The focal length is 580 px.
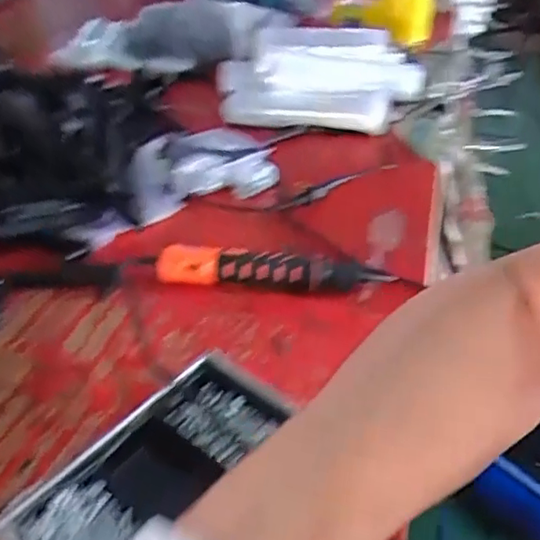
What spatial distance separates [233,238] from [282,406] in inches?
13.05

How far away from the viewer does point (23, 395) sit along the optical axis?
0.544m

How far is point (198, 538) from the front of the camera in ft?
0.612

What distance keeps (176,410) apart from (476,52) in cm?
113.8

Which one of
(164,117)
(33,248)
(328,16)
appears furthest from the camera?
(328,16)

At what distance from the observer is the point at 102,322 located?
23.19 inches

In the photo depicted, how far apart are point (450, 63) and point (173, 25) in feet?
1.836

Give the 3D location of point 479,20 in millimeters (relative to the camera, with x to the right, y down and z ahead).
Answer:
(564, -674, 1551)

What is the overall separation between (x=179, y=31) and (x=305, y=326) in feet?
2.540

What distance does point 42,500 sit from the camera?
1.381ft

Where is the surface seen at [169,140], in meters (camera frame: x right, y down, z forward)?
(-0.144, -0.184, 0.820)

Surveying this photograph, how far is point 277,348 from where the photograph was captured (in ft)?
1.925

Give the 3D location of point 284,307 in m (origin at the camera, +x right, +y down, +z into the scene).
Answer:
(0.016, 0.041, 0.636)

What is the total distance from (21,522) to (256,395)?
0.675 ft

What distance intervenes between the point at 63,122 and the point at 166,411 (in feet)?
1.551

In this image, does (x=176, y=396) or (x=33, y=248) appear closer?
(x=176, y=396)

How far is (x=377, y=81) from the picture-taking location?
1.019m

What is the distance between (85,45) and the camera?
1195 millimetres

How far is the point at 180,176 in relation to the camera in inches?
31.03

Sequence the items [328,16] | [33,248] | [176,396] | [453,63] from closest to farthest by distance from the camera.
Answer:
1. [176,396]
2. [33,248]
3. [453,63]
4. [328,16]

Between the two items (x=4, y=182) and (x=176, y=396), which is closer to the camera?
(x=176, y=396)

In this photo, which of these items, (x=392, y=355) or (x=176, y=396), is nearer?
(x=392, y=355)

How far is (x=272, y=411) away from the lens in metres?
0.500
